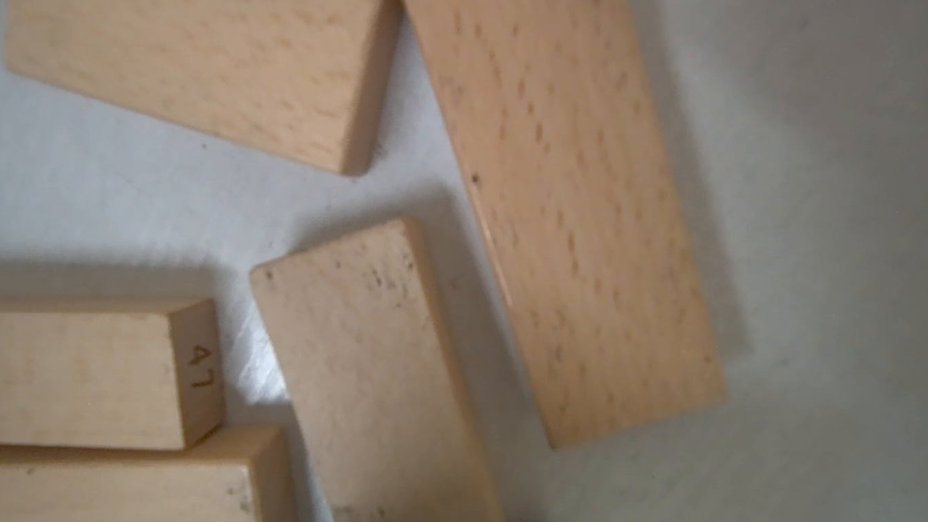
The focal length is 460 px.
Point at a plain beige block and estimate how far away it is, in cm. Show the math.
Location: (386, 396)
Edges: (330, 508), (486, 456)
Size in the image = sqrt((486 - 330)**2 + (508 - 456)**2) = 164 px
Actual size ~ 3.1 cm
Depth = focal length * actual size / size in the image = 460 * 3.1 / 164 = 8.7 cm
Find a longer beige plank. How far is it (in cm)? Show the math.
Location: (549, 169)
Edges: (462, 176), (658, 116)
Size in the image = sqrt((658 - 462)**2 + (176 - 116)**2) = 205 px
Actual size ~ 3.1 cm
Depth = focal length * actual size / size in the image = 460 * 3.1 / 205 = 7.0 cm
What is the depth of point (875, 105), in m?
0.078
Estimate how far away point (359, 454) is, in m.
0.085
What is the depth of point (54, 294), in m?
0.095
